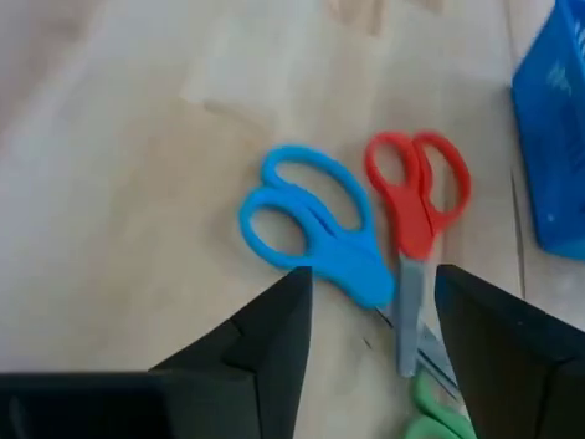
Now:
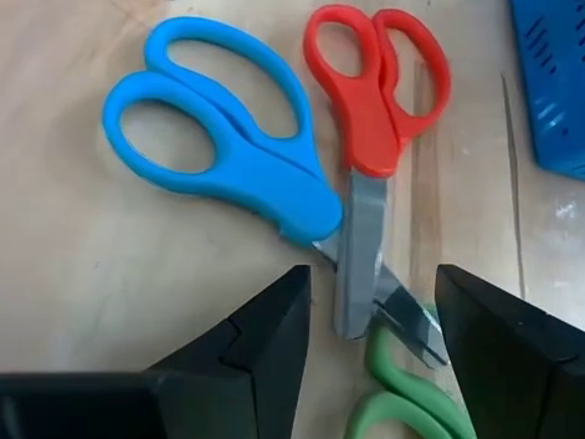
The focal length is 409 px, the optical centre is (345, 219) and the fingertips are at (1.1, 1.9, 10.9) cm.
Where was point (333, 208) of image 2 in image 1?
[388, 281]
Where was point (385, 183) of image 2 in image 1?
[423, 261]
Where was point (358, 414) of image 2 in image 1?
[404, 433]
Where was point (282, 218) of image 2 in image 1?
[353, 288]
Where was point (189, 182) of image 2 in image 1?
[292, 262]
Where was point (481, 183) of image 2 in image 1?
[494, 262]
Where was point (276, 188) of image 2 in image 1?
[350, 267]
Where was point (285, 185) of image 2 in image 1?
[355, 265]
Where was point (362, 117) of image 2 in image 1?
[406, 214]
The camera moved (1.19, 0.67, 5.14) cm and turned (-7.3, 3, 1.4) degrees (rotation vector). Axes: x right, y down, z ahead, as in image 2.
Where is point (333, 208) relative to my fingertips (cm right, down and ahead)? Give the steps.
Match in image 1: (388, 281)
Lens distortion: small
Without the rotation = (388, 281) rotated by (7.3, -3, -1.4) degrees = (367, 227)
Disparity in x = 367 - 333 = 34 px
Pixels from centre = 367 - 345 = 22 px
Depth = (focal length * move right - pixels from centre * move ahead) / disparity = (409 * 1.19 - 22 * 5.14) / 34 = (486.71 - 113.08) / 34 = 373.63 / 34 = 11.0 cm
Right of the camera = (x - centre x) * depth / focal length = (333 - 345) * 11.0 / 409 = -0.3 cm
Down from the camera = (y - centre y) * depth / focal length = (208 - 219) * 11.0 / 409 = -0.3 cm
From the fingertips = (right, down, depth) - fingertips = (-0.3, -0.3, 11.0) - (1.1, 1.9, 10.9) = (-1.4, -2.2, 0.1) cm
Between the fingers? no
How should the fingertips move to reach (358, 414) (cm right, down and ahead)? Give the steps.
Match in image 1: (404, 433)
Lens distortion: small
Without the rotation = (404, 433) rotated by (7.3, -3, -1.4) degrees = (384, 368)
Disparity in y = 368 - 414 = -46 px
Pixels from centre = 368 - 219 = 149 px
Depth = (focal length * move down - pixels from centre * move ahead) / disparity = (409 * 0.67 - 149 * 5.14) / (-46) = (274.03 - 765.86) / (-46) = -491.83 / (-46) = 10.7 cm
Right of the camera = (x - centre x) * depth / focal length = (358 - 345) * 10.7 / 409 = 0.3 cm
Down from the camera = (y - centre y) * depth / focal length = (414 - 219) * 10.7 / 409 = 5.1 cm
From the fingertips = (right, down, depth) - fingertips = (0.3, 5.1, 10.7) - (1.1, 1.9, 10.9) = (-0.8, 3.2, -0.2) cm
Between the fingers? no
